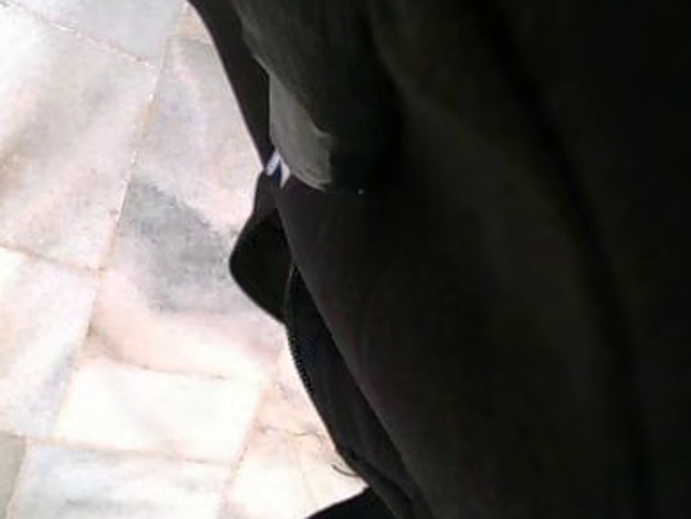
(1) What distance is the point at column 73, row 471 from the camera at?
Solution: About 1.007 metres
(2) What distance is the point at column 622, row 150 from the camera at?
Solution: About 0.079 metres
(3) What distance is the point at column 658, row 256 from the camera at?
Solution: About 0.079 metres
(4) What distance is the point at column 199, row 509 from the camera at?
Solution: About 1.072 metres
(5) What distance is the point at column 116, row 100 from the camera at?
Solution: About 0.800 metres
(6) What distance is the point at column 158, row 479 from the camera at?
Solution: About 1.036 metres
